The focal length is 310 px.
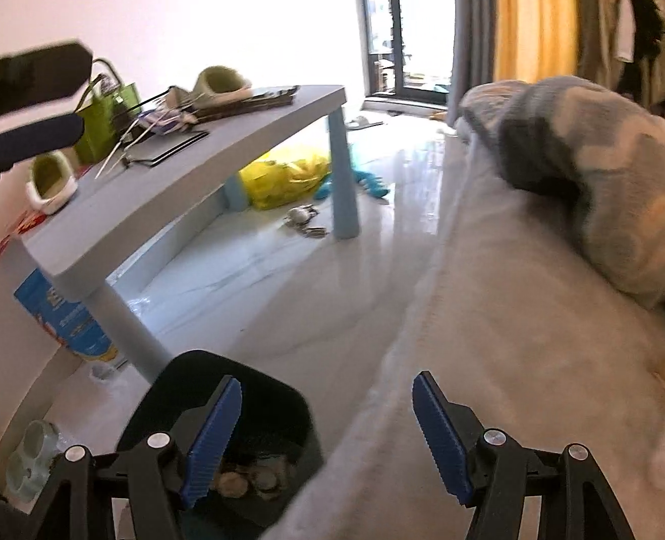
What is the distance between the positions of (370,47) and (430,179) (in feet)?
4.44

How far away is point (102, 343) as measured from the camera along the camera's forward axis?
60.8cm

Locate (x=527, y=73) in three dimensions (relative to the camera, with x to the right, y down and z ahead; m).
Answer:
(1.013, -1.056, 1.143)

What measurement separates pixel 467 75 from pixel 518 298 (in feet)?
5.64

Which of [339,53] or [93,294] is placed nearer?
[93,294]

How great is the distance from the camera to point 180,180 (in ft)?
1.18

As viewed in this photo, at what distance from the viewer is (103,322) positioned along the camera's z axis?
32.2 centimetres

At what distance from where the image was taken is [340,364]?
25.50 inches

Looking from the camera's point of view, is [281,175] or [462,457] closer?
[462,457]

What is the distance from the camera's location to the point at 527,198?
271 mm

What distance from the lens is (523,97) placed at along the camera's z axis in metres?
0.20

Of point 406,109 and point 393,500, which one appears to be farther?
point 406,109

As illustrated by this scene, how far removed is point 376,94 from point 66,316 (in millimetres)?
2295

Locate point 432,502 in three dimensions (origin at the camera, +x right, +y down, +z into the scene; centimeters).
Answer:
(4.6, 10.2, 10.4)

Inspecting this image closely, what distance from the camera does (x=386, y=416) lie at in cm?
15.4

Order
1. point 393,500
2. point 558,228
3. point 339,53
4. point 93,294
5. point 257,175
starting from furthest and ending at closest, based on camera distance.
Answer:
point 339,53, point 257,175, point 93,294, point 558,228, point 393,500

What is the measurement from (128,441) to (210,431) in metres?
0.35

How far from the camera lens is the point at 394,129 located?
1.65m

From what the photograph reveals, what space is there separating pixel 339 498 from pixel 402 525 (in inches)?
1.38

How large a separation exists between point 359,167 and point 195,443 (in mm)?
1339

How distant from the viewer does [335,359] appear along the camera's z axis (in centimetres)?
65.8

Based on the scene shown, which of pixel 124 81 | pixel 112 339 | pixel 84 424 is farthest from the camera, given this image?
pixel 124 81

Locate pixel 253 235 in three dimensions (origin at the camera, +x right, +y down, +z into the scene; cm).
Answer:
(-26.5, -11.9, 101.4)
